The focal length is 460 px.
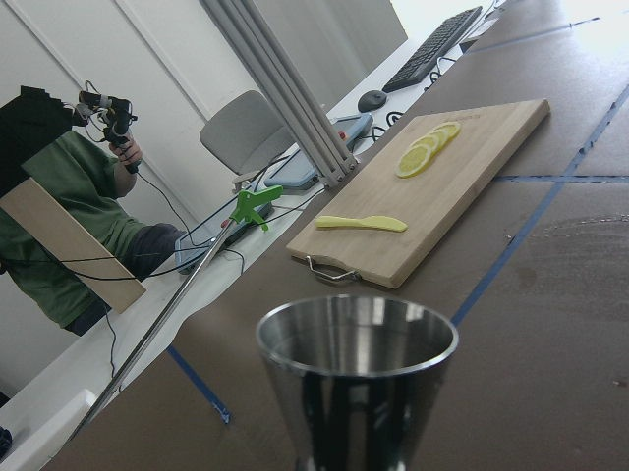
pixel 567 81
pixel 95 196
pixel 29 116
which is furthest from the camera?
pixel 95 196

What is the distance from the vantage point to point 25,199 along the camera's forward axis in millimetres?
1076

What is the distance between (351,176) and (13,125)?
825 mm

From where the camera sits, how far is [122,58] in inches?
91.76

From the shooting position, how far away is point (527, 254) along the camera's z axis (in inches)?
16.42

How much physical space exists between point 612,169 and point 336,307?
0.357 metres

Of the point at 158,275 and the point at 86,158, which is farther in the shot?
the point at 86,158

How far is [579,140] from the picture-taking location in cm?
50.1

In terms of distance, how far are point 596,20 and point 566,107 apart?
25.9 centimetres

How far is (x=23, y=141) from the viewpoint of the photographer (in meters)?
1.060

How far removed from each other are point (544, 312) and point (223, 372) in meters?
0.360

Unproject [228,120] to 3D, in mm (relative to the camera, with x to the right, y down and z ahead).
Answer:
(-409, -560, 2164)

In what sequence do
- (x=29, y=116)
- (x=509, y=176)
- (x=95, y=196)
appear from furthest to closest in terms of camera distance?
(x=95, y=196) > (x=29, y=116) > (x=509, y=176)

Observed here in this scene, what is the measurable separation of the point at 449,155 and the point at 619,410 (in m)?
0.391

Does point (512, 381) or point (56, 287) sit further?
point (56, 287)

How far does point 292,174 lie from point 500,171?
705 millimetres

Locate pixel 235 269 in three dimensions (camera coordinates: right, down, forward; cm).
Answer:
(-17.1, 6.7, 98.0)

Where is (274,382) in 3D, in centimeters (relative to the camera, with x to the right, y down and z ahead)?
(-1.7, 6.2, 19.6)

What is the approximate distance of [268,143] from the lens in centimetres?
223.5

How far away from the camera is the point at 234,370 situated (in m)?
0.536

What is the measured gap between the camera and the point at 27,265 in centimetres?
140.1

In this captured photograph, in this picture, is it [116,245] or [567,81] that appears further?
[116,245]

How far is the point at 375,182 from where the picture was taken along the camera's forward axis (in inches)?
26.07
